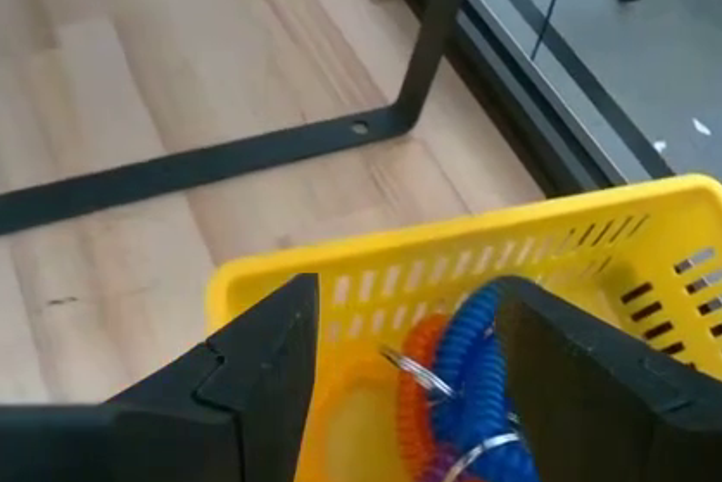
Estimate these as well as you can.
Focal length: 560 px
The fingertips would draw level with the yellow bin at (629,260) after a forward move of 7 cm.
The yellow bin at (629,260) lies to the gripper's right.
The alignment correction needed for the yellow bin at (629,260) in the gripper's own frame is 8 cm right and 3 cm down.
